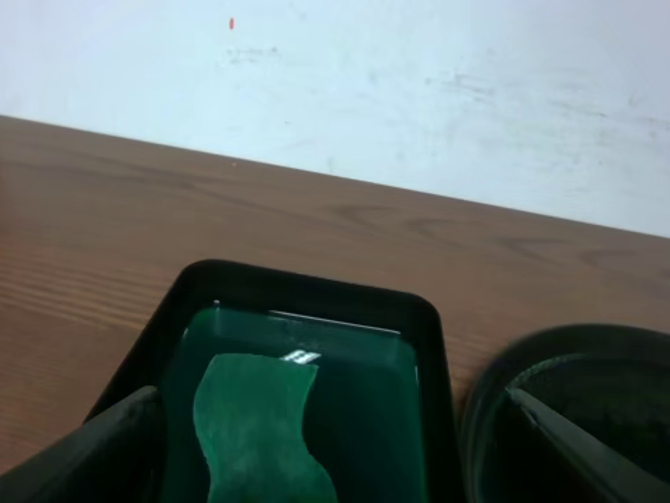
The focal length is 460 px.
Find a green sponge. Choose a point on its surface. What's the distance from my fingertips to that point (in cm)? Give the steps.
Where the fingertips would meet: at (328, 413), depth ≈ 9.5 cm
Green sponge: at (265, 470), depth ≈ 22.4 cm
Forward = object depth - fingertip depth = 22.4 - 9.5 = 12.9 cm
Right of the fingertips ≈ -3.2 cm
Down from the fingertips ≈ 7.4 cm
Total distance = sqrt(forward^2 + right^2 + down^2) = sqrt(12.9^2 + (-3.2)^2 + 7.4^2) = 15.2 cm
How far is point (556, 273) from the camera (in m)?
0.48
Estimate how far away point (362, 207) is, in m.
0.54
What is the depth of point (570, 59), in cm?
49.5
